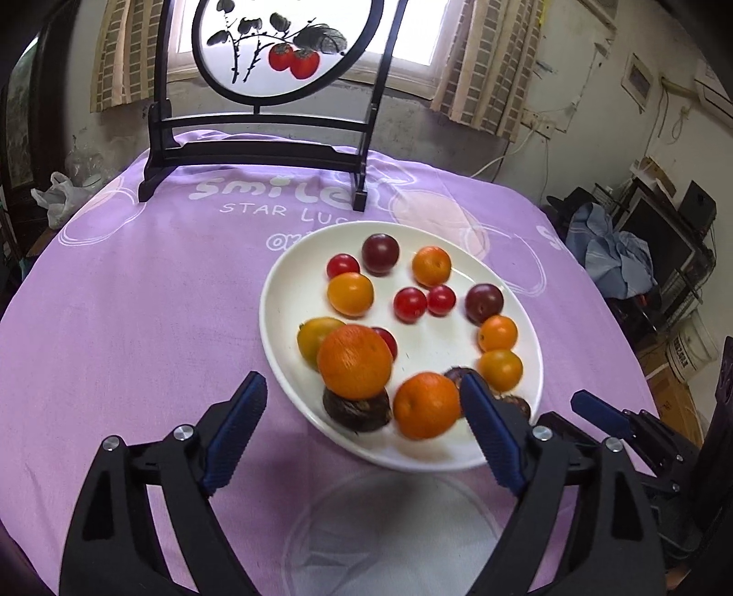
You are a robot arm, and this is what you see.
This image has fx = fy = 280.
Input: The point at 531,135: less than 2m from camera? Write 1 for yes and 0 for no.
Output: 1
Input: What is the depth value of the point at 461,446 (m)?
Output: roughly 0.174m
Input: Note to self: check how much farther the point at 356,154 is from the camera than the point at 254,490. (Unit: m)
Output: roughly 0.251m
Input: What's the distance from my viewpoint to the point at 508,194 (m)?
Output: roughly 0.542m
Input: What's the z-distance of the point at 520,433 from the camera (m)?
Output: roughly 0.071m
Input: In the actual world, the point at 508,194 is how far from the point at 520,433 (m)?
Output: roughly 0.618m
